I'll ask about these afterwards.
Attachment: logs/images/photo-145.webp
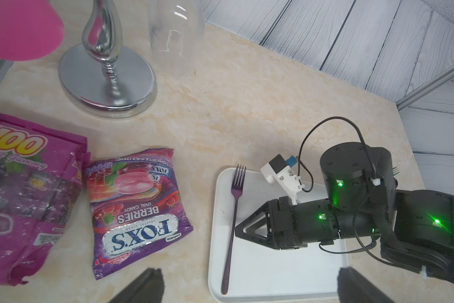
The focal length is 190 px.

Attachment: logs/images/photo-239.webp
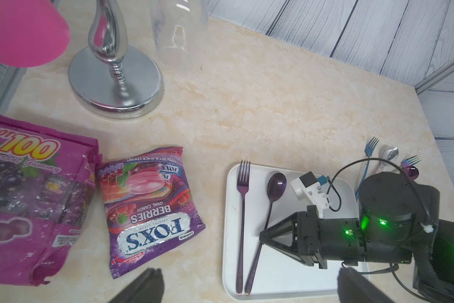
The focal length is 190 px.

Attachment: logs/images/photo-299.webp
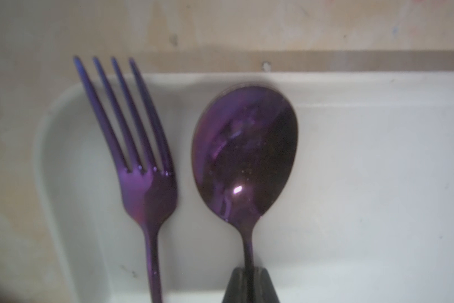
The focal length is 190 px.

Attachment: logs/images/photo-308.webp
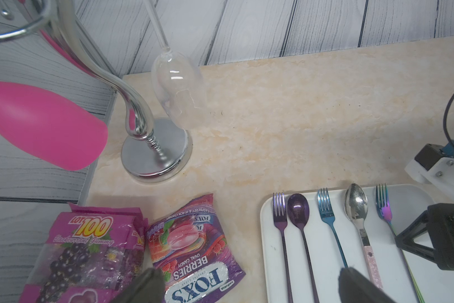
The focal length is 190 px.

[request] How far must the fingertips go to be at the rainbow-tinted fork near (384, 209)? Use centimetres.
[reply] approx. 32.6 cm
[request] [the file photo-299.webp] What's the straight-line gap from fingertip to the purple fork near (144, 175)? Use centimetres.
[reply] approx. 6.5 cm
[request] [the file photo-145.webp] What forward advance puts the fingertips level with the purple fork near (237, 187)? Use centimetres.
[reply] approx. 24.1 cm
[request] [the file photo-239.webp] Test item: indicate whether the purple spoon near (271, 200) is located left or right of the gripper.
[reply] right
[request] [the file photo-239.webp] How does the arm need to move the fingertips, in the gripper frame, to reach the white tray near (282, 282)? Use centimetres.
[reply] right 6.8 cm, then down 22.5 cm, then forward 14.1 cm
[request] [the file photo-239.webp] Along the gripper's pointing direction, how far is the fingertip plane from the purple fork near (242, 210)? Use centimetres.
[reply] approx. 20.4 cm
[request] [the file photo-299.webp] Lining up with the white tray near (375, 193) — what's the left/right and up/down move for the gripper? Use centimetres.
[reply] right 6.0 cm, then up 3.9 cm
